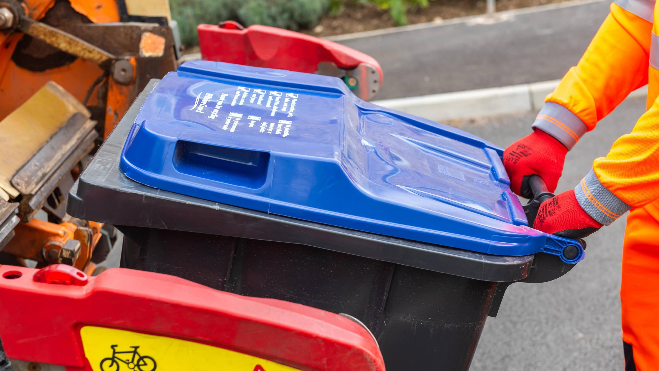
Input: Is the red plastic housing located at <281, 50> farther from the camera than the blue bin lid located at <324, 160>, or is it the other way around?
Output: red plastic housing
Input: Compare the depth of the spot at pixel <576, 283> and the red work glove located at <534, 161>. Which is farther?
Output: spot at pixel <576, 283>
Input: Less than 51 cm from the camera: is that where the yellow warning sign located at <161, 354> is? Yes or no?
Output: no
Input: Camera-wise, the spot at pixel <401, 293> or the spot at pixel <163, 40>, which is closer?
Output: spot at pixel <401, 293>
